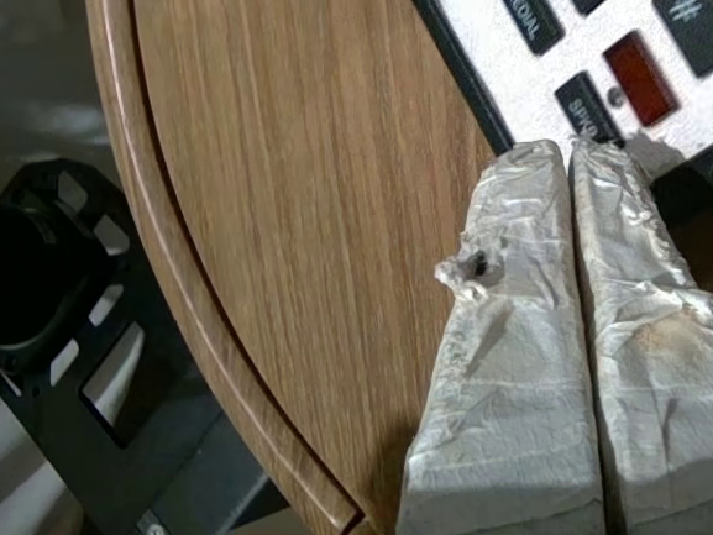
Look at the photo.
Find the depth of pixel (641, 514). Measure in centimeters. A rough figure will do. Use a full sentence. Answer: From the lens, pixel (641, 514) is about 7 centimeters away.
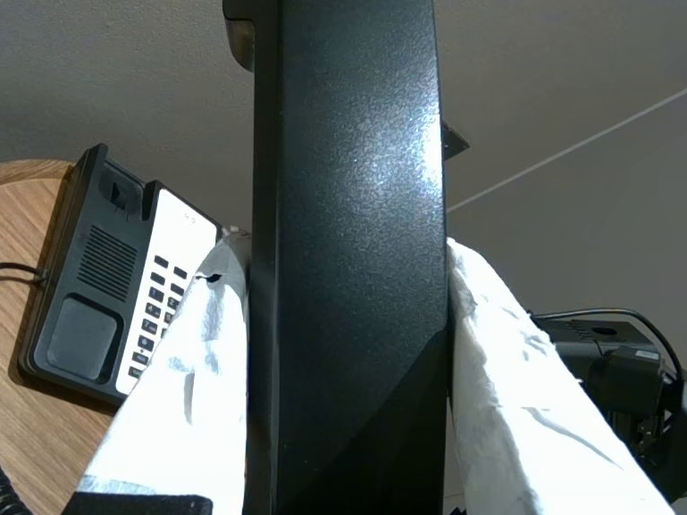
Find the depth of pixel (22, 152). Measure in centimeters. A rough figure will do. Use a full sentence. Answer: From the lens, pixel (22, 152) is about 59 centimeters away.
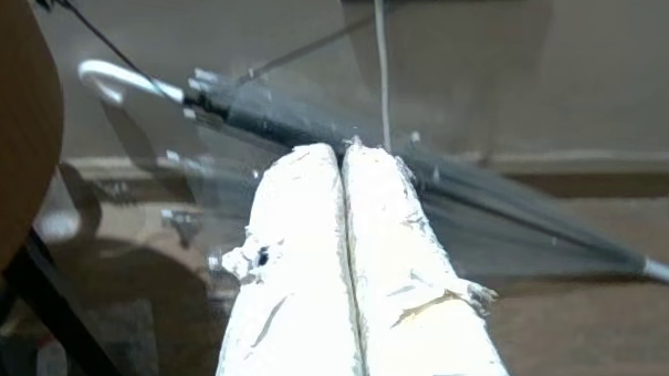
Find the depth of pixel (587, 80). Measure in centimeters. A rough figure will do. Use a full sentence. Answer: From the lens, pixel (587, 80) is about 77 centimeters away.
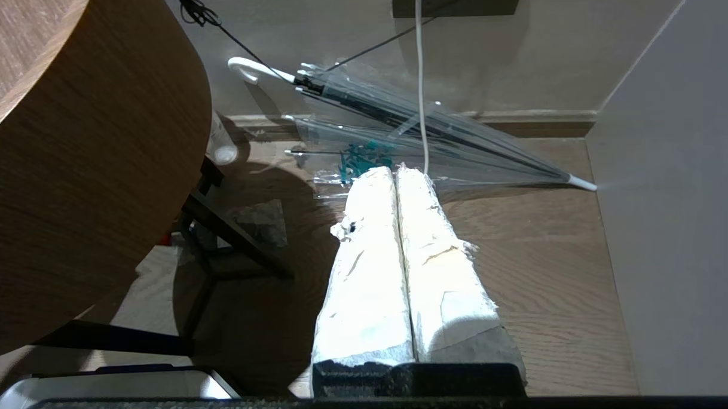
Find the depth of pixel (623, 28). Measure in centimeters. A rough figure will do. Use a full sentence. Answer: From the lens, pixel (623, 28) is about 55 centimeters away.
